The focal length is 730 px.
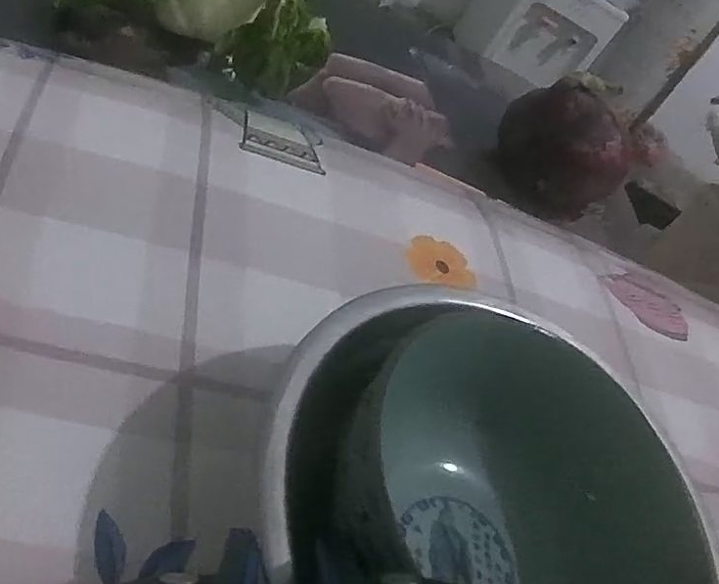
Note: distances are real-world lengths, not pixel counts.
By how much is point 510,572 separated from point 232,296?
0.433 feet

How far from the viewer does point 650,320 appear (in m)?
0.40

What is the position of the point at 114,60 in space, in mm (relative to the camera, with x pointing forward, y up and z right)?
(406, 142, -142)

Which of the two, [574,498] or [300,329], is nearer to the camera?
[574,498]

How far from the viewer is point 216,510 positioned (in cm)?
19.7

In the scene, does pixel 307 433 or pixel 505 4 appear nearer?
pixel 307 433

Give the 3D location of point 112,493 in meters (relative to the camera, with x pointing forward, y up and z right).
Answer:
(0.184, -0.054, -0.067)

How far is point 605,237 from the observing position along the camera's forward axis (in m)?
0.55

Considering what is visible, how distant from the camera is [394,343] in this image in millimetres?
200

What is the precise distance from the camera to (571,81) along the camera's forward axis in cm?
50.0

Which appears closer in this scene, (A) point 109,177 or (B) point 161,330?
(B) point 161,330

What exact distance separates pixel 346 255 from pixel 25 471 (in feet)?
0.52

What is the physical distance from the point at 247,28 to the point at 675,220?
22.96 inches

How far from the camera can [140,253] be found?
0.799 ft

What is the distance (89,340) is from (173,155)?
102 mm

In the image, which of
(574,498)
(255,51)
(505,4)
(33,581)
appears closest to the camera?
(33,581)

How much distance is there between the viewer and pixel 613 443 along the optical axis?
22.6 centimetres

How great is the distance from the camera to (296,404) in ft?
0.55

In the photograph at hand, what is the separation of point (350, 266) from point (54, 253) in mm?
117

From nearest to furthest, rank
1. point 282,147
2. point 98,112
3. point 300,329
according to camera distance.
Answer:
point 300,329
point 98,112
point 282,147

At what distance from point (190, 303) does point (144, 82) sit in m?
0.14

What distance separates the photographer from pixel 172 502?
19.2 centimetres

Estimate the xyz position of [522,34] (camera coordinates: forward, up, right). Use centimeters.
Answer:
(171.7, 64.4, 41.3)
